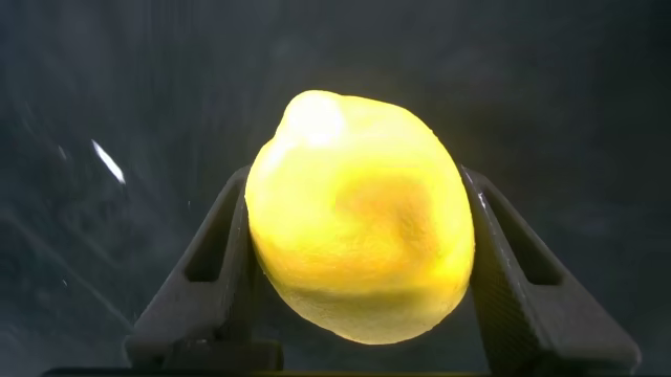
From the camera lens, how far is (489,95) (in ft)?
0.499

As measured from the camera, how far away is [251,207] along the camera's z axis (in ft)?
0.326

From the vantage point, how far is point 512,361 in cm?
8.2

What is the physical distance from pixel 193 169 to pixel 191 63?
0.051 meters

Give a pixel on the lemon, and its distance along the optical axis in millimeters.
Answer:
(361, 219), 84 millimeters

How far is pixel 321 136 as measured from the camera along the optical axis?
88 millimetres

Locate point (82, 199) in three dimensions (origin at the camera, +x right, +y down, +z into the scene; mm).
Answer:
(-134, 4, 181)

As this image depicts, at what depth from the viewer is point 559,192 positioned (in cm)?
16.8

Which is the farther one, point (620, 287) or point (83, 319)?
point (83, 319)

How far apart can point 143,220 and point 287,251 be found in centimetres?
13.1

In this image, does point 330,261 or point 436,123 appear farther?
point 436,123

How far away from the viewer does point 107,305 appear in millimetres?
208

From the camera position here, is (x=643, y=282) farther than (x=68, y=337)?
No

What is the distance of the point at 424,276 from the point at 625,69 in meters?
0.139

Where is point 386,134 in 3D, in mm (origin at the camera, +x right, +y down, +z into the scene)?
(14, -15, 88)

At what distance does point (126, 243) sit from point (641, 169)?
0.269 meters

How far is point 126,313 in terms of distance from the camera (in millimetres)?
210

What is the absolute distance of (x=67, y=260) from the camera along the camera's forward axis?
0.196 metres
